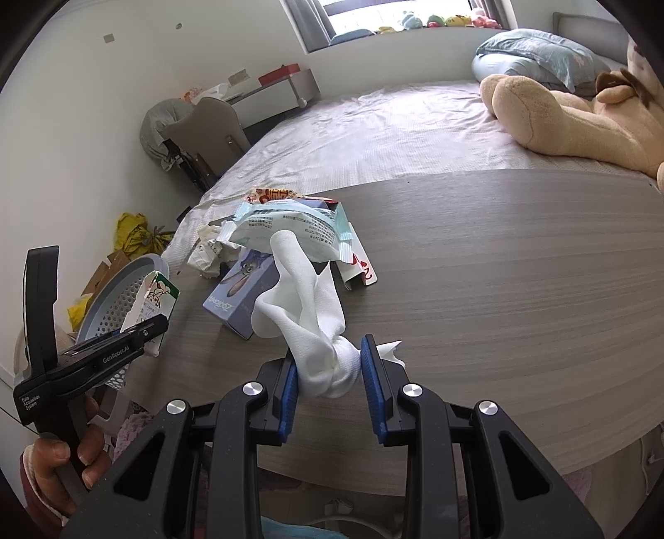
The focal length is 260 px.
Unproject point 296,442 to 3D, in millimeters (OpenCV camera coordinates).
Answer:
(-23, 104, 136)

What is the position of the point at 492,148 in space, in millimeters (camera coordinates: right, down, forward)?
(374, -302, 452)

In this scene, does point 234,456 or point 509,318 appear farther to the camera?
point 509,318

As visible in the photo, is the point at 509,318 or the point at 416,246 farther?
the point at 416,246

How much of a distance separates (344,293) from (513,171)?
0.833 feet

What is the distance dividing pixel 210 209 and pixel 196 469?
76.8 centimetres

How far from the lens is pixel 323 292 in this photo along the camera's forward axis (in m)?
0.127

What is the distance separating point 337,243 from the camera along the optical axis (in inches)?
7.89

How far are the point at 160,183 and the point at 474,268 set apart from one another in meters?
1.836

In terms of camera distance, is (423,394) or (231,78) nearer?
(423,394)

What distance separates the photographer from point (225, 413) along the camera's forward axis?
6.2cm

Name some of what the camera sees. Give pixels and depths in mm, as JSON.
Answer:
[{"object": "white tissue", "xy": [308, 315], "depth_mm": 110}]

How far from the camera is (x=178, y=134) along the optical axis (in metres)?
1.059

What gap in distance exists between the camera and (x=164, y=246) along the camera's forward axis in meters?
1.240

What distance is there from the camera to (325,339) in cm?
10.5

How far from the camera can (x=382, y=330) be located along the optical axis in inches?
6.71

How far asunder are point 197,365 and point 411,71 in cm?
178.9

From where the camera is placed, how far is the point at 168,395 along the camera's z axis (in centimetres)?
18.9
